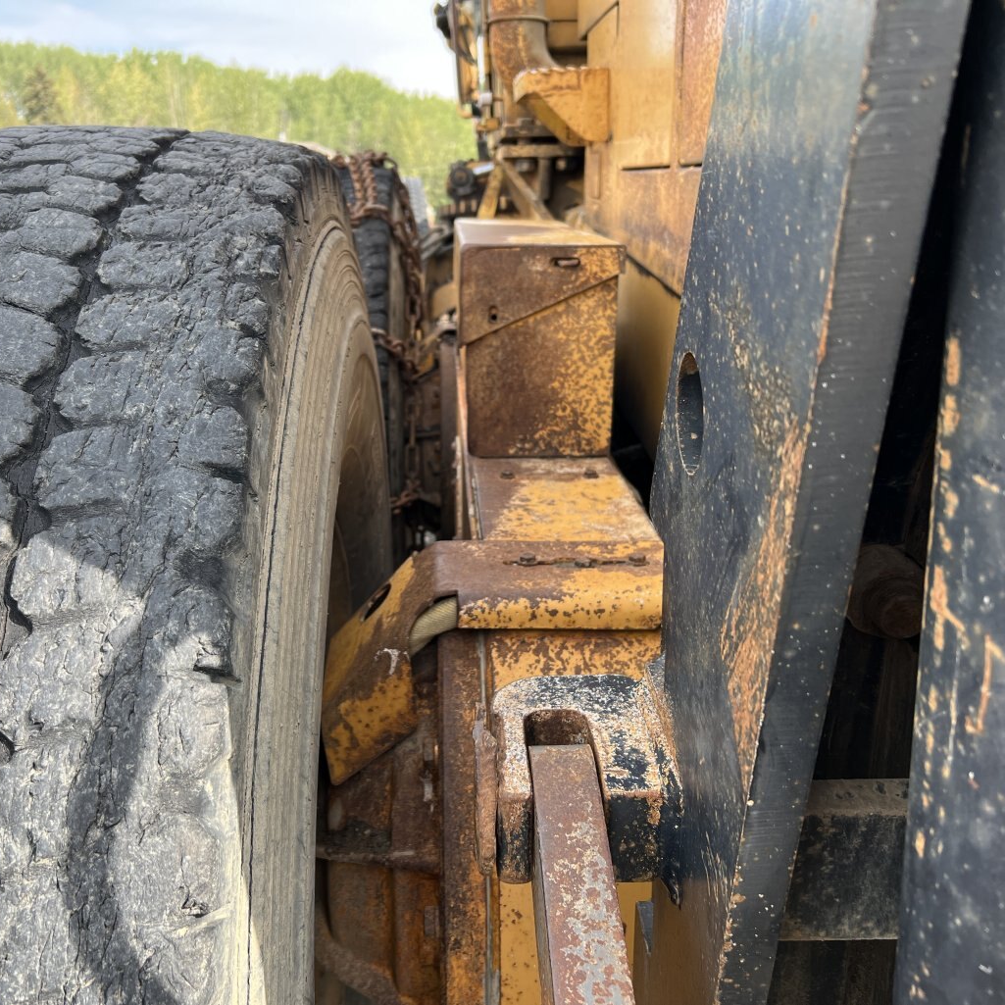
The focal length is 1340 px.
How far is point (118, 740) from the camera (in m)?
1.02
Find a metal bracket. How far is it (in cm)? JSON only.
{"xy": [617, 757], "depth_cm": 107.2}
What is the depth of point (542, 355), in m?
1.83
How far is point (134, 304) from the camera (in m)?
1.24
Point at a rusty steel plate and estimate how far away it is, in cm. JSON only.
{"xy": [481, 605], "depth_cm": 136.7}
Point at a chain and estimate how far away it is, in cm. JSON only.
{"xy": [412, 287], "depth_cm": 367.5}
